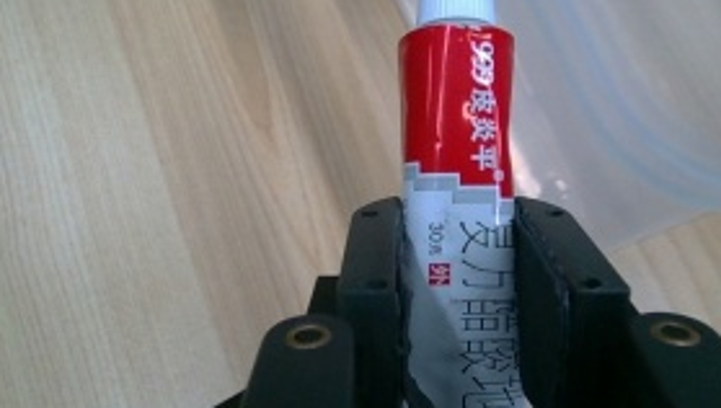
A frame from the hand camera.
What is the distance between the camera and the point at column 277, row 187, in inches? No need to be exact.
8 inches.

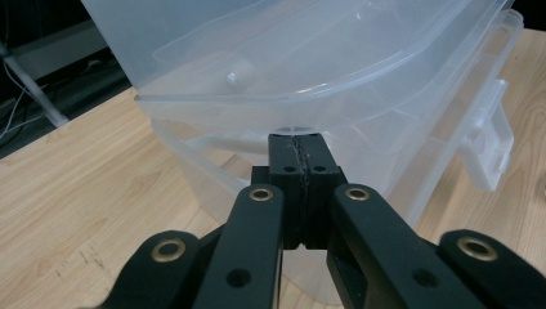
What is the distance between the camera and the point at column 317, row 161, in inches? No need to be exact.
4 inches.

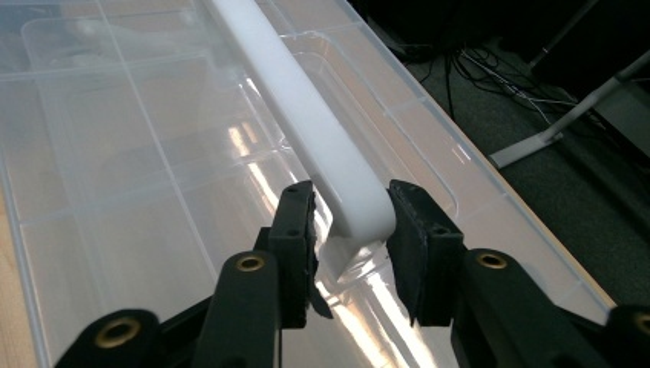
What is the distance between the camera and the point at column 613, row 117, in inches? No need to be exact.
50 inches.

